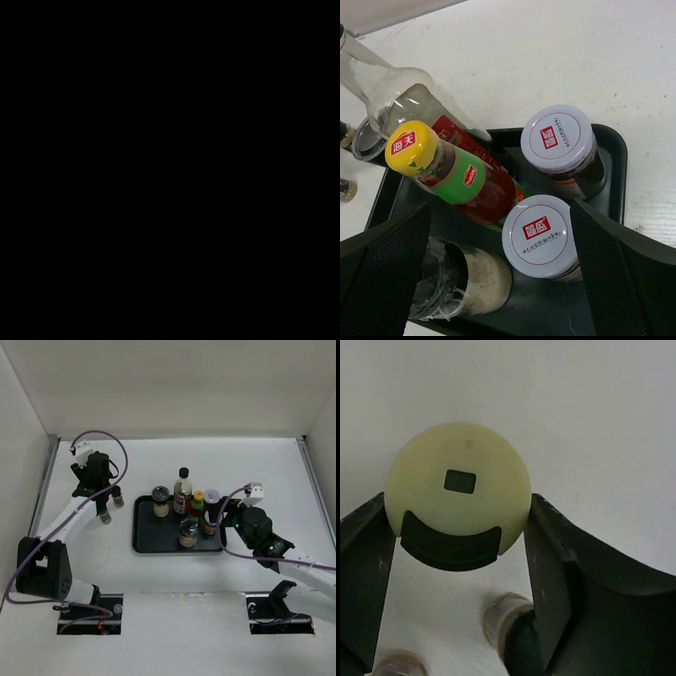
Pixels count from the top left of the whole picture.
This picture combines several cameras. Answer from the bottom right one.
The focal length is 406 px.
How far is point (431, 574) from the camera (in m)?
0.294
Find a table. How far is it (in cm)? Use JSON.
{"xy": [614, 359], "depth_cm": 35.5}
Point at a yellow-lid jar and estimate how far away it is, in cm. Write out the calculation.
Position in the image: (458, 485)
Edges: (458, 422), (458, 569)
Span in pixels = 569 - 422 = 147 px
Actual span: about 4.7 cm
Distance = focal length * actual span / span in pixels = 406 * 4.7 / 147 = 13.0 cm
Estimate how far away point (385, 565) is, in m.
0.134
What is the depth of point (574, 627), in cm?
7.7
